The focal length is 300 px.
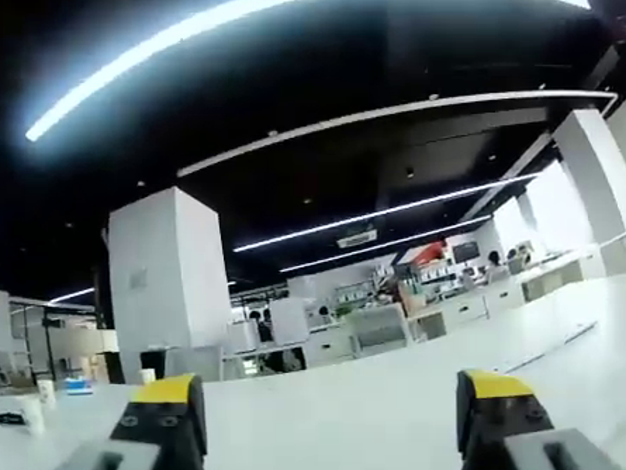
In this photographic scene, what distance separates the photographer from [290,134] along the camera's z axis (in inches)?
105.12

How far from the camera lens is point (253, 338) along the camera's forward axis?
8.465 feet

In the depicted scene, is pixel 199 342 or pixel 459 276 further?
pixel 459 276

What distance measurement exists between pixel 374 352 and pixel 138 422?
7.503 ft

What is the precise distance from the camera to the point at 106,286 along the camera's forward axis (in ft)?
9.52

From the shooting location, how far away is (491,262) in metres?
4.17

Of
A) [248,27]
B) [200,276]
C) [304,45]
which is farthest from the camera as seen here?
[200,276]

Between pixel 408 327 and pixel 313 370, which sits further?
pixel 408 327

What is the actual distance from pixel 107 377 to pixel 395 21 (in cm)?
474.7

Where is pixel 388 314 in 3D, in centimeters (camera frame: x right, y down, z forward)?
(55.6, 58.4, 208.5)

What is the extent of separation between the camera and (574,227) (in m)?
3.57

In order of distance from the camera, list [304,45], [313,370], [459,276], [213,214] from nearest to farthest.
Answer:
[313,370] < [304,45] < [213,214] < [459,276]

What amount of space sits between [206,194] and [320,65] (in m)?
2.09

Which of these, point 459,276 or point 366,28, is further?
point 459,276

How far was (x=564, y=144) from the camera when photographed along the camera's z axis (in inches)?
123.54

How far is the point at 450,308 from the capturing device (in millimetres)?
2216

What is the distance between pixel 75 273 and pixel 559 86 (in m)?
7.39

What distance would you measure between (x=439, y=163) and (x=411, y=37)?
2322 millimetres

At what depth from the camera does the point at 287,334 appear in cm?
245.9

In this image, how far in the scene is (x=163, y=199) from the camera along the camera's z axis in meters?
2.93

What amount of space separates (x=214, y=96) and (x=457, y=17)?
7.353 ft

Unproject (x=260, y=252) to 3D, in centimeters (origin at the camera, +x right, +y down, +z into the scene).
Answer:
(-87.6, 29.3, 495.3)

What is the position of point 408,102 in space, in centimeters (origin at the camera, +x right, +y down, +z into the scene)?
(93.1, -131.8, 262.4)
